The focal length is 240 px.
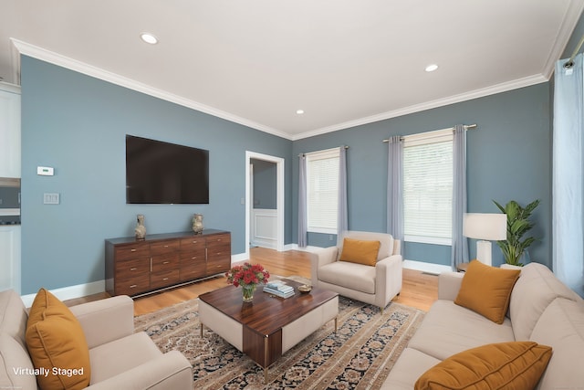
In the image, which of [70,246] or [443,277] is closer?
[443,277]

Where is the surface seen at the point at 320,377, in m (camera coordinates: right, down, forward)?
(0.20, 1.28, 1.67)

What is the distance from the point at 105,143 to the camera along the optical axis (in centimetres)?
322

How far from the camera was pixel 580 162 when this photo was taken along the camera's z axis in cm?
183

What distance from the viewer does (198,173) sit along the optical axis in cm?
421

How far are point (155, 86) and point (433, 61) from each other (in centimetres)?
380

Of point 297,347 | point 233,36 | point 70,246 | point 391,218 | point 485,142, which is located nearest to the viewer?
point 297,347

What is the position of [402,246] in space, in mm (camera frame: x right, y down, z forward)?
(2015, 929, 4348)

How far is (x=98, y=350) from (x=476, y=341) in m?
2.12

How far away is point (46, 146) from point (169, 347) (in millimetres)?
2717

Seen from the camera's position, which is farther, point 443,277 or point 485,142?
point 485,142

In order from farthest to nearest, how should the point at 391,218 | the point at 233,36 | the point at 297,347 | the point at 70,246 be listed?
the point at 391,218
the point at 70,246
the point at 233,36
the point at 297,347

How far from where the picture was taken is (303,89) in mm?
3621

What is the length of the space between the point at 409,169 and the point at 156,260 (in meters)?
4.32

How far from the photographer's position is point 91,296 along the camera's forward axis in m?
3.06

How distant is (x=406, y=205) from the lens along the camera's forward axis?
440 centimetres

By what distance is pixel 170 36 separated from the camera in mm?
2443

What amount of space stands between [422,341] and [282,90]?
3472 millimetres

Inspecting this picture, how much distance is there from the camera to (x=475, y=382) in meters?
0.71

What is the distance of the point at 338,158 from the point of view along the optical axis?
5.31 meters

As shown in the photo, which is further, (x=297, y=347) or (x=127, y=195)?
(x=127, y=195)

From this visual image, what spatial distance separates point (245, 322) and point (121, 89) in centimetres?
356

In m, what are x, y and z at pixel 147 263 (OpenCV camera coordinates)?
(-1.86, 0.88, 3.07)
